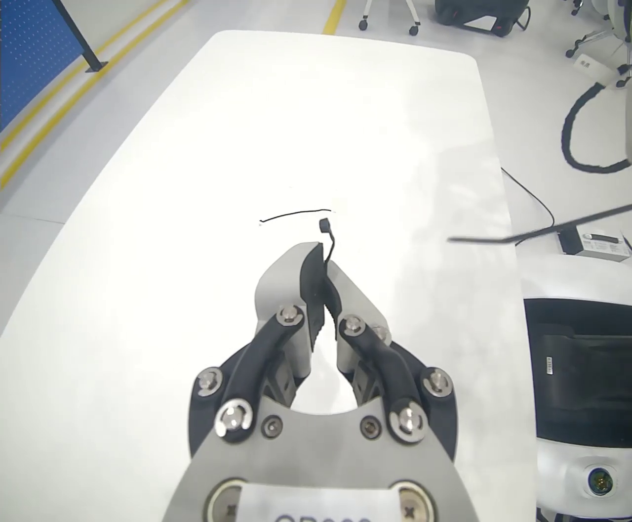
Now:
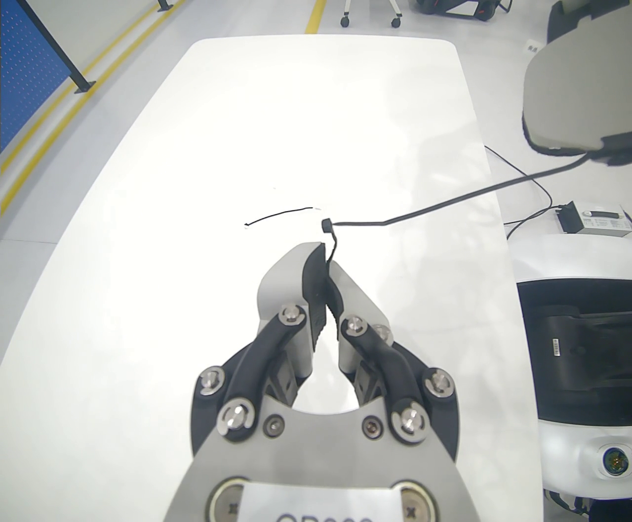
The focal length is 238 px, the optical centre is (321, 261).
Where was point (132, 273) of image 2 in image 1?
[139, 260]
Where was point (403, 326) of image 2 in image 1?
[410, 335]
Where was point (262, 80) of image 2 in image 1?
[283, 77]
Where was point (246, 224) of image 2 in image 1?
[260, 221]
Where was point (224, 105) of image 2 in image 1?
[243, 98]
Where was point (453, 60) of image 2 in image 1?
[473, 74]
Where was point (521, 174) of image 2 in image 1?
[527, 192]
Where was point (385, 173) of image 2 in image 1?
[400, 181]
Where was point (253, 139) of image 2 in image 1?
[270, 135]
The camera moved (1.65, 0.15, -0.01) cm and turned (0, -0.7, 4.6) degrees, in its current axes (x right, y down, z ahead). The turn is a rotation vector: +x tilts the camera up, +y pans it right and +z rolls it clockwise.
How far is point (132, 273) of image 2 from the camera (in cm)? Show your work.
Same point in image 1: (139, 260)
Lens distortion: too large to triangulate
Depth by eye: about 28.2 cm
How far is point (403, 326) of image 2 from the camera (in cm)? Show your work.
Same point in image 1: (410, 335)
Lens distortion: small
Without the rotation = (410, 335) rotated by (0, 0.7, -4.6) degrees = (419, 328)
Disparity in x = 419 - 403 = 16 px
Pixels from centre = 419 - 321 = 98 px
Depth = (focal length * move right - pixels from centre * move ahead) / disparity = (238 * 1.65 - 98 * (-0.01)) / 16 = (392.7 - (-0.98)) / 16 = 393.68 / 16 = 24.6 cm
